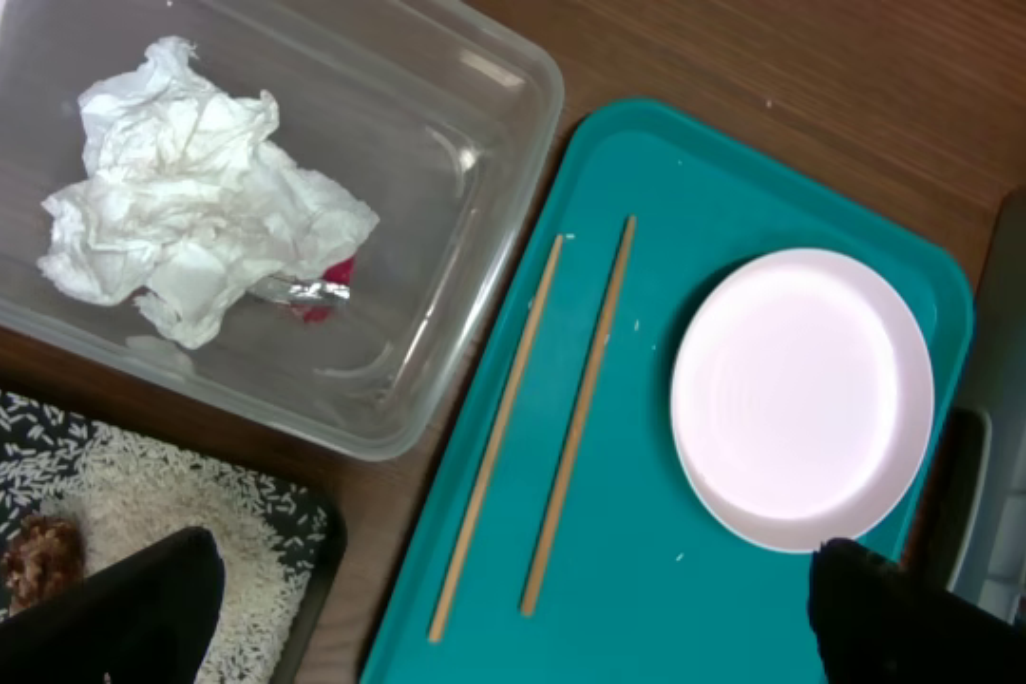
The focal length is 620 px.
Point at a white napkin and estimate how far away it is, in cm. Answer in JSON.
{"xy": [198, 215], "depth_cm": 27.2}
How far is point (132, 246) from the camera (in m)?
0.261
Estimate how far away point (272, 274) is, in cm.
28.0
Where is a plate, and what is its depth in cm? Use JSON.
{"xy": [802, 401], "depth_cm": 40.0}
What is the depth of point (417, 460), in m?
0.347
